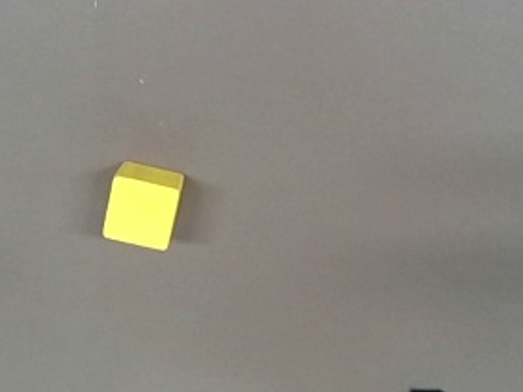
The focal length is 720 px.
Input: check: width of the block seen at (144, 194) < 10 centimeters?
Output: Yep.
